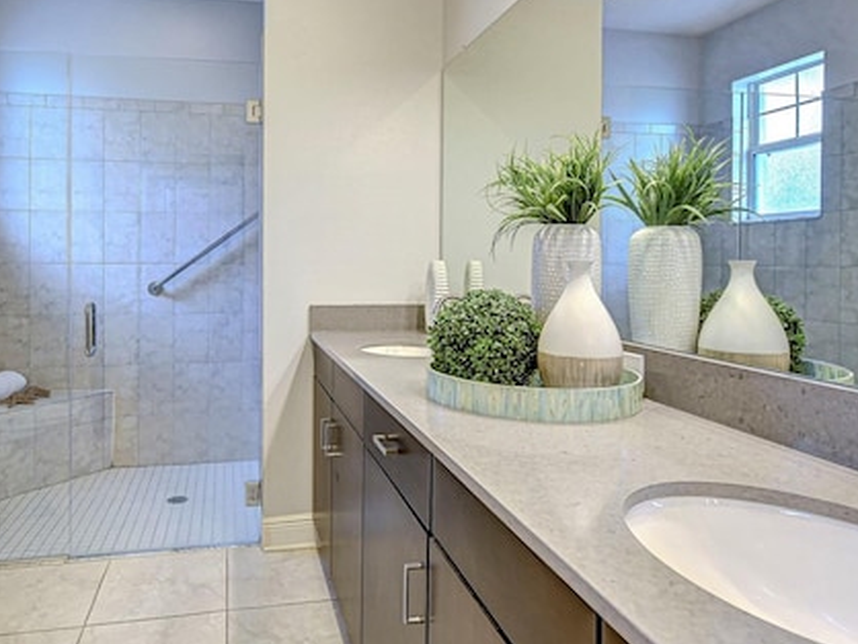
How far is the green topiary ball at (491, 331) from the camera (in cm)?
139.8
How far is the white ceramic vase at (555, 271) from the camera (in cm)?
154.3
